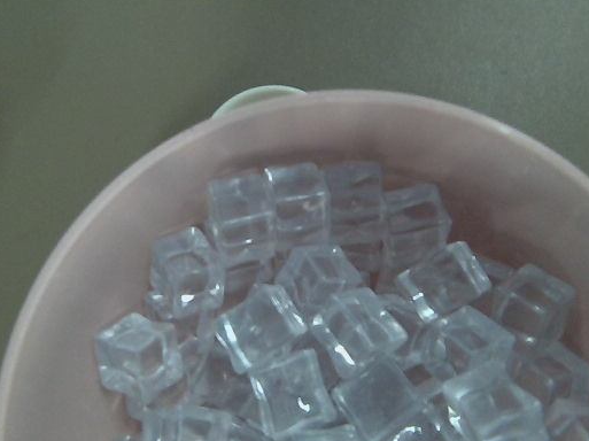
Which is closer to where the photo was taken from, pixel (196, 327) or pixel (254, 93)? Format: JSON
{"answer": "pixel (196, 327)"}

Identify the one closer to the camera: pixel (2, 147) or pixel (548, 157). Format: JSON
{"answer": "pixel (548, 157)"}

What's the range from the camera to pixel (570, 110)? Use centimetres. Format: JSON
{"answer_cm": 25.6}

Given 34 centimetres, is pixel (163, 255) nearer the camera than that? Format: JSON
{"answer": true}

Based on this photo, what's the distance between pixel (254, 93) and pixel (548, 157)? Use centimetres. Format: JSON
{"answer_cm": 13.9}

